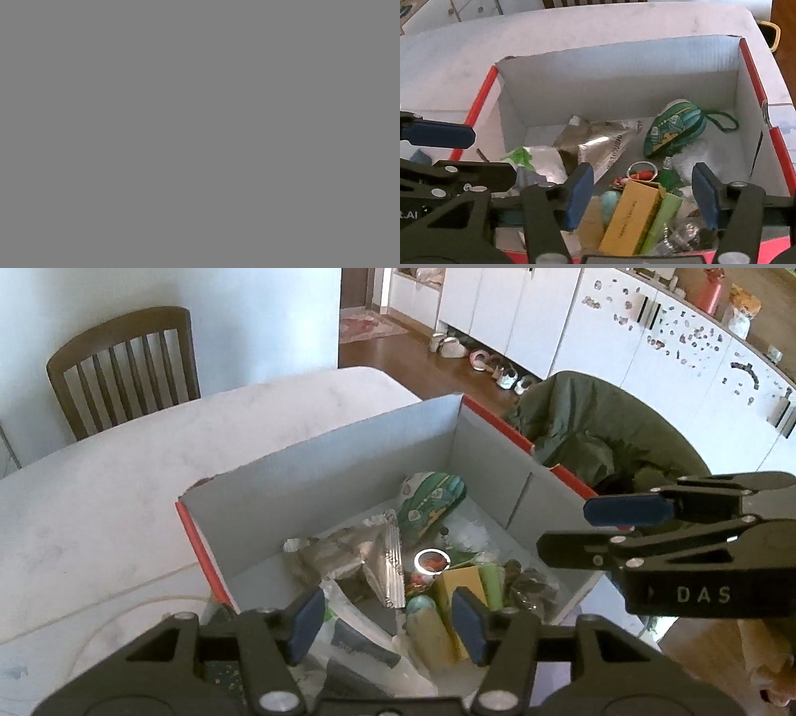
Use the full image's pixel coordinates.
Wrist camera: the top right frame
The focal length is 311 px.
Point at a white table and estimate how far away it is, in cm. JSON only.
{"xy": [605, 34], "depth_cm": 53.4}
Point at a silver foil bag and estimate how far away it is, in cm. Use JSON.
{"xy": [600, 142], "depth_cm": 31.4}
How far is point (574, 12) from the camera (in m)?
0.611
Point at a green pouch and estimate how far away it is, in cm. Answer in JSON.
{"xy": [676, 128], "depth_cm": 29.7}
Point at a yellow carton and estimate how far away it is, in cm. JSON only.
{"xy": [634, 216], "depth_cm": 24.9}
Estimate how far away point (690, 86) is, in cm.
34.4
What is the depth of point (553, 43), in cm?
54.0
